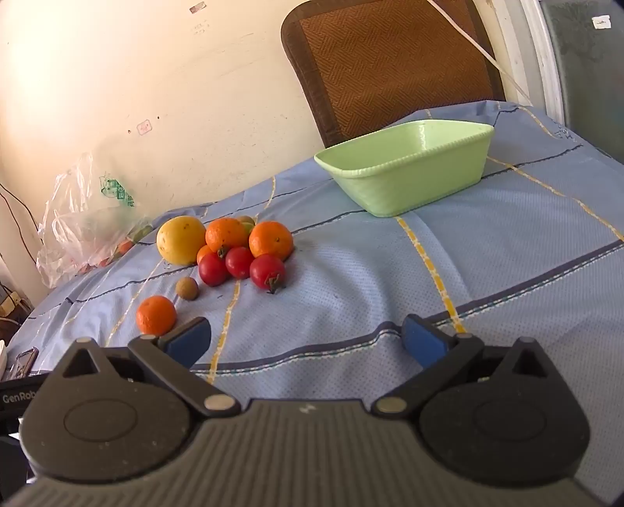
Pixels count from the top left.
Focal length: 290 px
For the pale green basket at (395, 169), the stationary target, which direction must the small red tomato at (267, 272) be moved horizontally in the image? right
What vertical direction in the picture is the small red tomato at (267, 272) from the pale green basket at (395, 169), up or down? down
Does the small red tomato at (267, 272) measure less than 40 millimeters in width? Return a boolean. true
